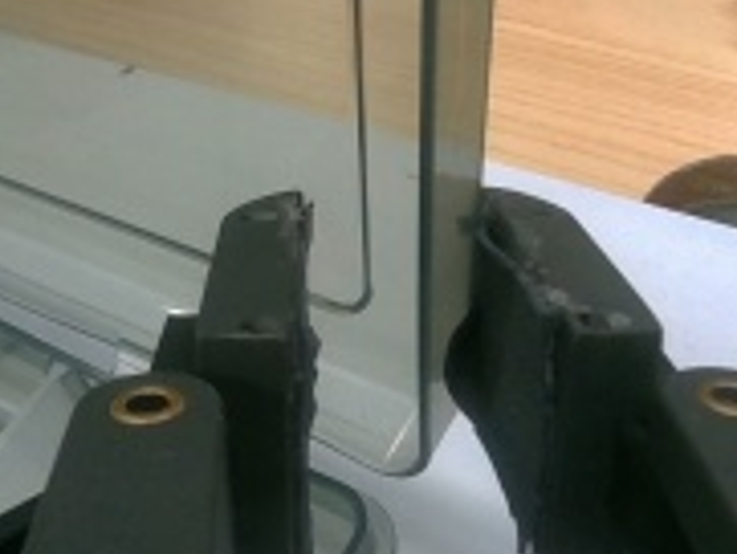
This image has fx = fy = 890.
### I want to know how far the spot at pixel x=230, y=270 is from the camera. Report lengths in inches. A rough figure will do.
3 in

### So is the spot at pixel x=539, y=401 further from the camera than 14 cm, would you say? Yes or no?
No

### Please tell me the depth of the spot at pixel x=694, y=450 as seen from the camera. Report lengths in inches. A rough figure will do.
3 in

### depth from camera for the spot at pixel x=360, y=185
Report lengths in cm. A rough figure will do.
9 cm

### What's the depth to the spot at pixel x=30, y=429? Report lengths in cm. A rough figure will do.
12 cm

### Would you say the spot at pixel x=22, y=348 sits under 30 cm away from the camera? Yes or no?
Yes

